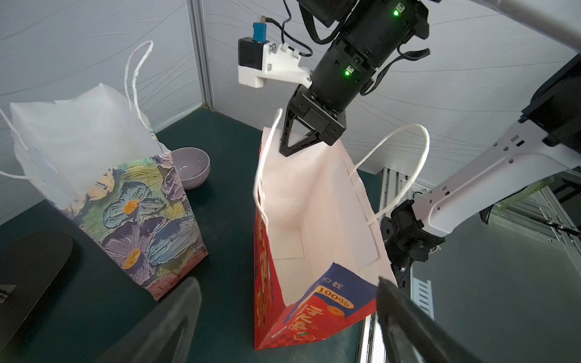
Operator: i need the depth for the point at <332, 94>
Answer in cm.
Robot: Estimated at 23.7 cm.
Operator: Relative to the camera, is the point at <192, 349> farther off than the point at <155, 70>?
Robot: No
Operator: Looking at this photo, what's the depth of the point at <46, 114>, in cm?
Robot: Roughly 27.6 cm from the viewpoint.
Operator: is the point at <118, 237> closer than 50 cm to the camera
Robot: Yes
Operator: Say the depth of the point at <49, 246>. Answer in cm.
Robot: Depth: 38.0 cm.
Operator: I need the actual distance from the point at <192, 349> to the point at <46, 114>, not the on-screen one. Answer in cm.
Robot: That's roughly 38.5 cm.
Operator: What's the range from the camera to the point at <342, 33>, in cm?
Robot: Looks like 21.1 cm.
